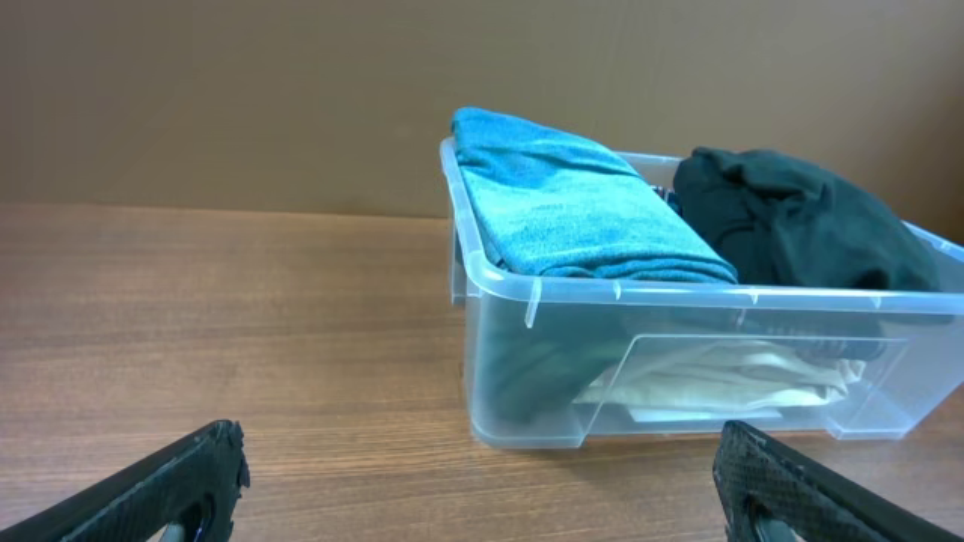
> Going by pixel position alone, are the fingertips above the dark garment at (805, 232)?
No.
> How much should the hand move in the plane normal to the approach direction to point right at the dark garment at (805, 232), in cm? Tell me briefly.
It's 22.8 centimeters to the right and 5.4 centimeters down.
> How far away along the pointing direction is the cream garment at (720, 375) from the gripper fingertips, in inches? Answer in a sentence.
Ignoring sideways offset, the cream garment at (720, 375) is ahead of the fingertips along the approach axis by 7.1 inches.
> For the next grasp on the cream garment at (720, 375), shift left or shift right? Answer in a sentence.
Compared with the jaws, the cream garment at (720, 375) is off to the right.
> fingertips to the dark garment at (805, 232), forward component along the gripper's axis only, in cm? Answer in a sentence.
Along where the gripper points, the separation between its tips and the dark garment at (805, 232) is 25.1 centimeters.
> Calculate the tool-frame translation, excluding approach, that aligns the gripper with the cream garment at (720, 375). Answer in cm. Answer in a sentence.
The gripper should go 15.3 centimeters to the right and 12.5 centimeters down.
